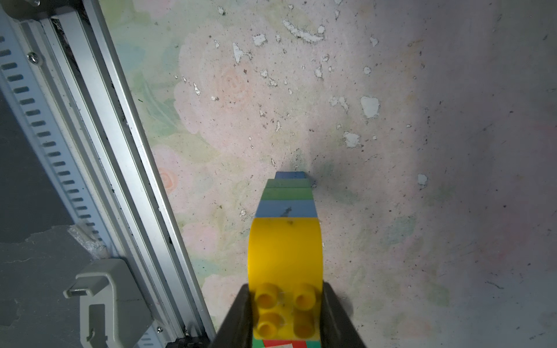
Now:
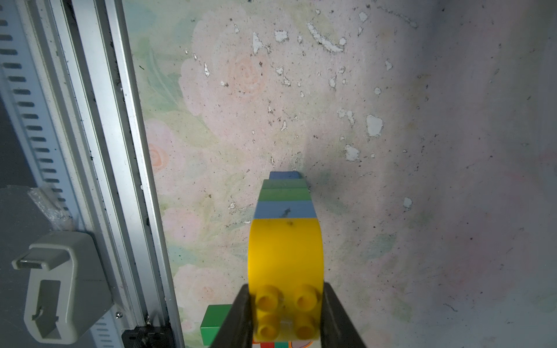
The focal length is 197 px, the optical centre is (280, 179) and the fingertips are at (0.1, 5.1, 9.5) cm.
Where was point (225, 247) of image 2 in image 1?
[244, 253]
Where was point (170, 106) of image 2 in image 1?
[170, 130]
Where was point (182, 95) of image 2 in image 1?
[179, 117]
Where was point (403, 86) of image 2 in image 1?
[394, 58]
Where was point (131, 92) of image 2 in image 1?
[135, 125]
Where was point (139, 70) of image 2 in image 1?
[138, 103]
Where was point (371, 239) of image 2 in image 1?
[389, 223]
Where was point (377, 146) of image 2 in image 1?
[377, 127]
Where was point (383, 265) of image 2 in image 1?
[407, 249]
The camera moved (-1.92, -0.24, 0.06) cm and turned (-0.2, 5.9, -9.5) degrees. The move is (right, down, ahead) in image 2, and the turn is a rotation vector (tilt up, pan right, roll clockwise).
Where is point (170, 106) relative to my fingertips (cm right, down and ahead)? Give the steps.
Match in image 1: (170, 130)
Lens distortion: small
Corrected for the turn = (170, 130) rotated by (0.2, -5.9, 9.5) degrees = (152, 106)
Parallax in x = 152 - 170 = -18 px
Pixels from centre = 152 - 280 = -128 px
Depth = (focal length * move right - pixels from centre * move ahead) / parallax = (197 * (-1.92) - (-128) * 0.06) / (-18) = (-378.24 - (-7.68)) / (-18) = -370.56 / (-18) = 20.6 cm
Right of the camera ≈ -11.6 cm
Down from the camera ≈ -7.2 cm
Offset = (right, down, depth) - fingertips = (-11.6, -7.2, 20.6) - (0.1, 5.1, 9.5) = (-11.7, -12.3, 11.1) cm
Is that point where the fingertips would close? no
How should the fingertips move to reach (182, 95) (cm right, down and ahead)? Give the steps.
Match in image 1: (179, 117)
Lens distortion: small, but non-square pixels can throw off triangulation
Depth by eye ≈ 20.1 cm
Right of the camera ≈ -10.1 cm
Down from the camera ≈ -8.1 cm
Offset = (right, down, depth) - fingertips = (-10.1, -8.1, 20.1) - (0.1, 5.1, 9.5) = (-10.2, -13.2, 10.6) cm
Is that point where the fingertips would close? no
